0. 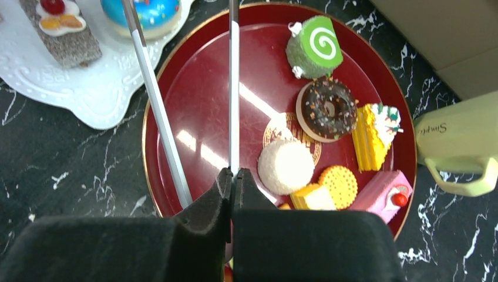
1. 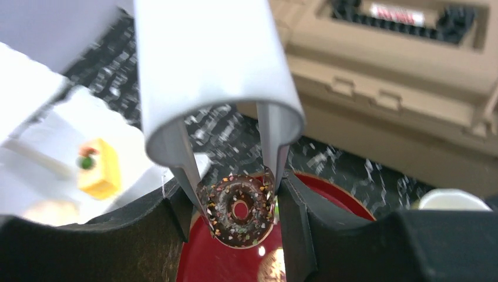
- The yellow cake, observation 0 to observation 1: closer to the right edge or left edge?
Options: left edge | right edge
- left edge
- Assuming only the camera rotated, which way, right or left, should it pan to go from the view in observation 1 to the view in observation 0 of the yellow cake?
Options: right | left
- left
